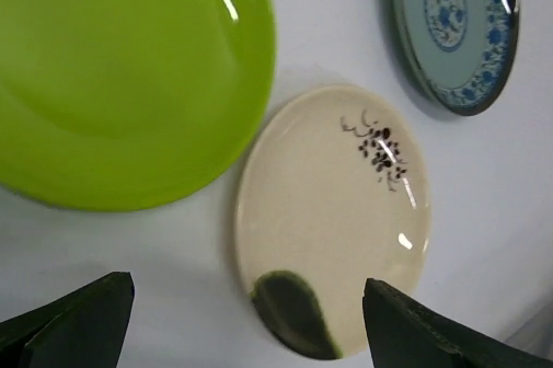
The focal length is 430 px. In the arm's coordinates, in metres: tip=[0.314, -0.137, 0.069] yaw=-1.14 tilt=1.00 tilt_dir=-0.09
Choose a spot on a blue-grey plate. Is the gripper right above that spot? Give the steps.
Blue-grey plate: at (457, 16)
Where the gripper would land: (170, 269)
Gap right in the image: about 0.222 m
Gap up in the image: about 0.170 m
Image right, in the arm's axes = (cos(yaw), sin(yaw)) = (cos(-1.14), sin(-1.14)) = (0.418, -0.909)
Image up, in the arm's axes = (-sin(yaw), cos(yaw)) = (0.909, 0.418)
Move = gap right * image right + gap up * image up = 0.222 * (0.418, -0.909) + 0.170 * (0.909, 0.418) = (0.247, -0.131) m
Target = tip + move = (0.314, -0.137) + (0.247, -0.131) = (0.561, -0.268) m
Distance to move = sqrt(0.247^2 + (-0.131)^2) = 0.280 m
Lined up (within 0.02 m)? 0.280 >= 0.02, so no
